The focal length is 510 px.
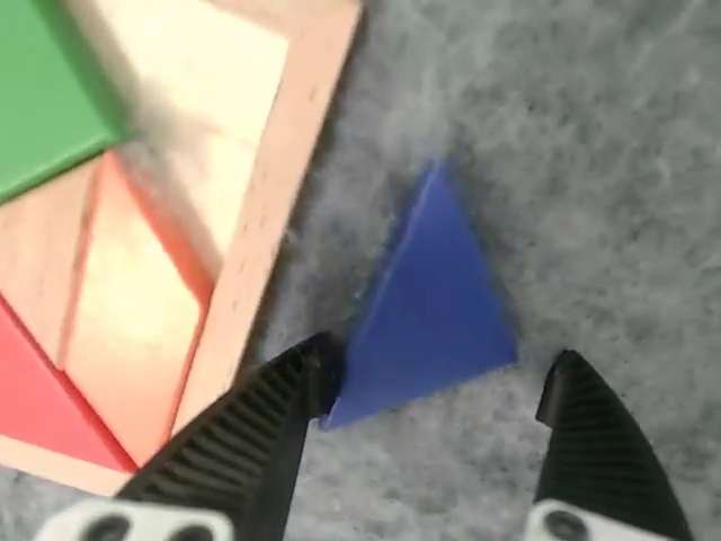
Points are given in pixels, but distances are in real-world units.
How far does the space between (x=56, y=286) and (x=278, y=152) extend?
2.09 inches

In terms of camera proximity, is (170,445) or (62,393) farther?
(62,393)

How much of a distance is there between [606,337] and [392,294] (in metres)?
0.05

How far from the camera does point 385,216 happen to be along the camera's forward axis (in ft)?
0.35

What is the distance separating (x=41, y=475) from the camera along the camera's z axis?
0.399 ft

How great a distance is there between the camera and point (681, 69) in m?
0.10

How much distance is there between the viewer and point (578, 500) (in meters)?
0.08

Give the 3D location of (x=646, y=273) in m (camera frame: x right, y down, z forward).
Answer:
(0.062, 0.002, 0.109)

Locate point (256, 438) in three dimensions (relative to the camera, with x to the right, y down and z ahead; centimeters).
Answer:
(-1.8, 3.1, 9.1)

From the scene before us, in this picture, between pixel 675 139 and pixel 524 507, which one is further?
pixel 524 507

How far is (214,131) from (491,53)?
2.15 inches

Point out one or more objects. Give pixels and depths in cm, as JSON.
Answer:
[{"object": "dark blue triangle", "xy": [426, 306], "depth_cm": 10.6}]

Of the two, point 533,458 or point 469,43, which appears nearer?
point 469,43

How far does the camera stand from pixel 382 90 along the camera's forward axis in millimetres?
99

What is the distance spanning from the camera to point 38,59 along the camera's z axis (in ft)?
0.29

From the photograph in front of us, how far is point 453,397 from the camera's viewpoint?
123 mm

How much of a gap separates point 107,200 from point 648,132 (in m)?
0.10

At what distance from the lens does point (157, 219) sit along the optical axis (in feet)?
0.33
